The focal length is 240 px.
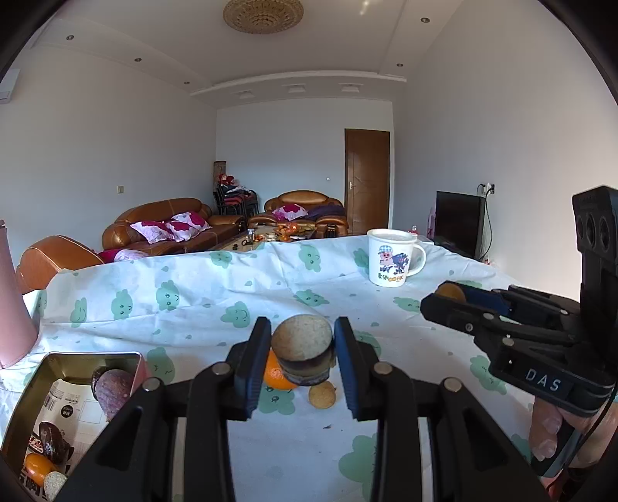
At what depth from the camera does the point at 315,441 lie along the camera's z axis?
0.485ft

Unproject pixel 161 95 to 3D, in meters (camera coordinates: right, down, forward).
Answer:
(-2.104, -2.516, 2.376)

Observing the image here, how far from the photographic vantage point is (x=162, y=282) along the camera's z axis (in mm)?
362

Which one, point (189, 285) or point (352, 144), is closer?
point (189, 285)

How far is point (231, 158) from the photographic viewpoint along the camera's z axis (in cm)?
428.5

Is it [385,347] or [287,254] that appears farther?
[287,254]

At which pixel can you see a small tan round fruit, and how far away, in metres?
(321, 395), 0.174 metres

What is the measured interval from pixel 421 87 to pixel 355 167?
207.7 centimetres

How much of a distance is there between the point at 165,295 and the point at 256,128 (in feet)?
15.214

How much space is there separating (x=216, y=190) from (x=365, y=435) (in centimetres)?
447.5

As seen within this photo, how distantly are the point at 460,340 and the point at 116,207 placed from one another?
312.4 centimetres

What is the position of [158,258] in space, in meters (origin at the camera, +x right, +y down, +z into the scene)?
(-0.272, -0.010, 0.389)

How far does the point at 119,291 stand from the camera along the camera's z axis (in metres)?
0.326

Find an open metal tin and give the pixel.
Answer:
(93, 354)

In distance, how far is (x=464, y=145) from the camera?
5.078ft

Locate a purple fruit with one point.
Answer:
[112,390]

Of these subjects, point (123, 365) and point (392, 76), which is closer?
point (123, 365)

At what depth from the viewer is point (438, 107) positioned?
186.2 cm

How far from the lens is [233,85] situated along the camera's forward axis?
9.857ft

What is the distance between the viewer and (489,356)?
0.268ft
